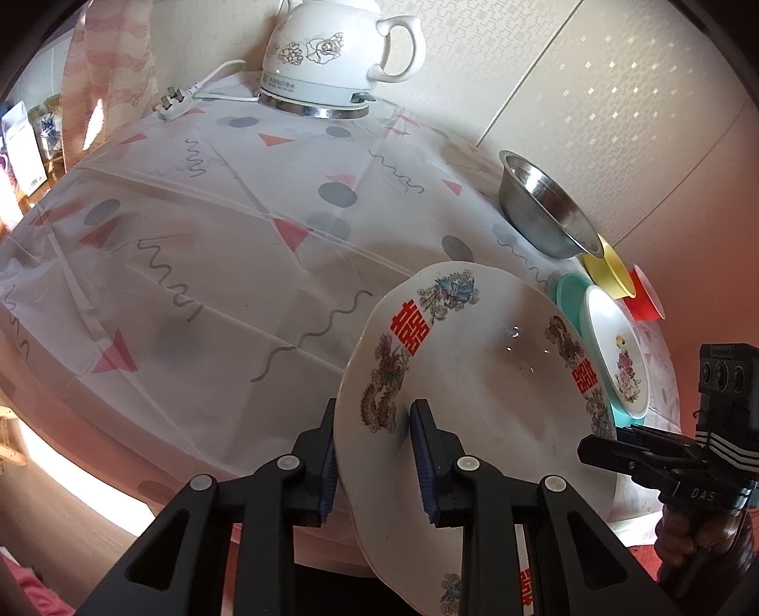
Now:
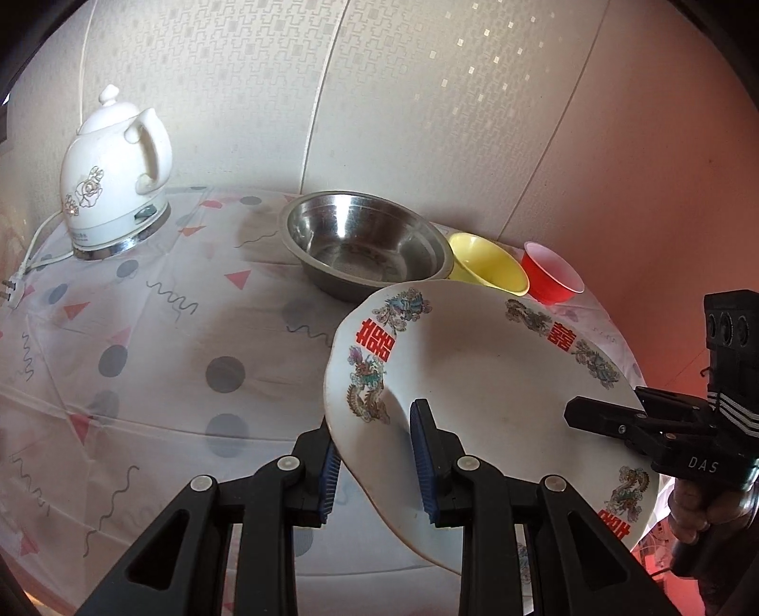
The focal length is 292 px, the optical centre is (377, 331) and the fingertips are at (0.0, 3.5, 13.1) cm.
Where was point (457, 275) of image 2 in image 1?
[592, 262]
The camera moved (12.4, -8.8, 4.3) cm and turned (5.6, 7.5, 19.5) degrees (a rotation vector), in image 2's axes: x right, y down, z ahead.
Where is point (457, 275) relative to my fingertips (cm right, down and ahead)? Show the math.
Match in image 1: (592, 262)
Lens distortion: too large to triangulate
Depth ≈ 31.8 cm
Right of the camera ≈ 9.1 cm
Down from the camera ≈ -6.3 cm
Offset = (right, down, depth) − fingertips = (9.1, -6.3, 31.8) − (0.0, 3.5, 13.1) = (9.1, -9.8, 18.7) cm
Would closing now pinch that exact spot? no
